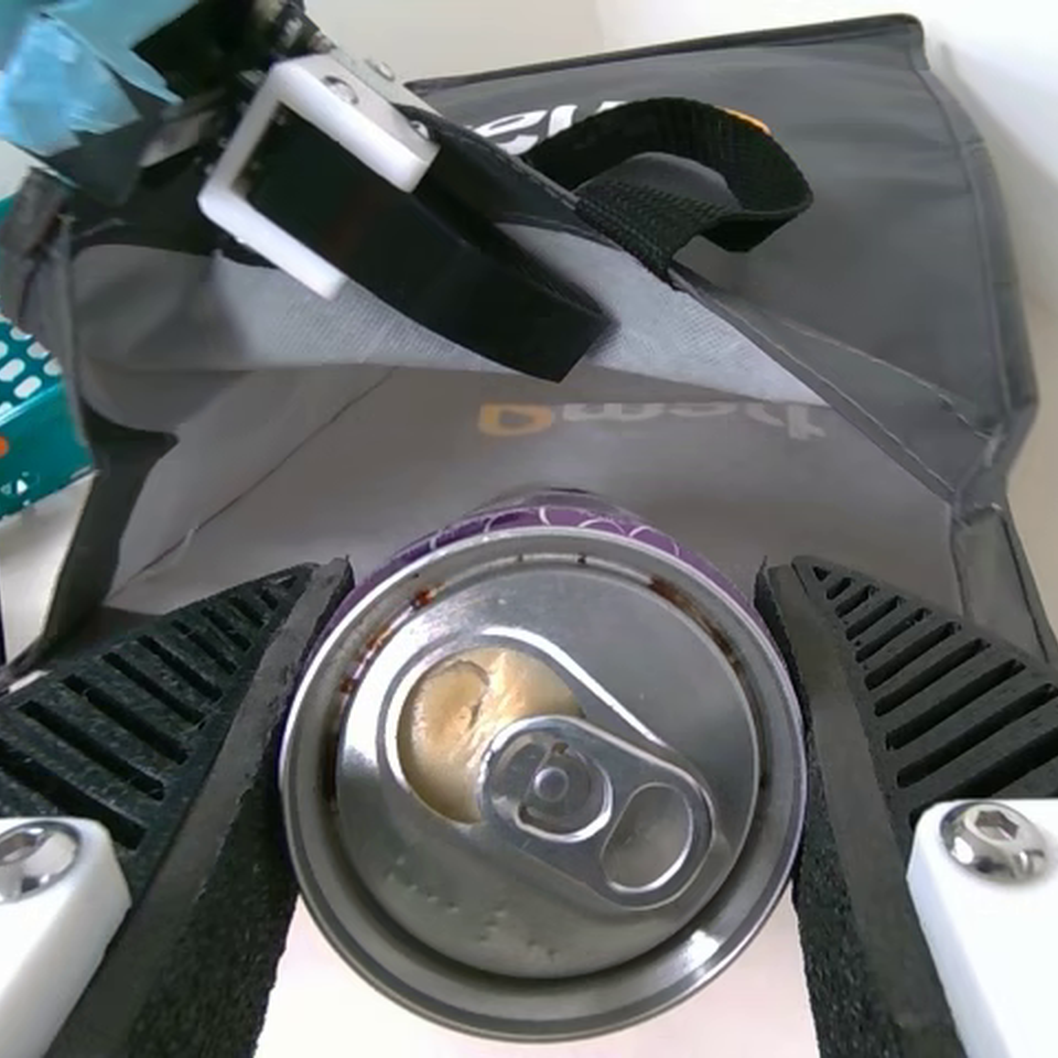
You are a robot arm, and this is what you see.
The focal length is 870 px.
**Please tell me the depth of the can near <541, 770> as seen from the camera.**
~0.089 metres

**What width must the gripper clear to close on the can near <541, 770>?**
~0.055 metres

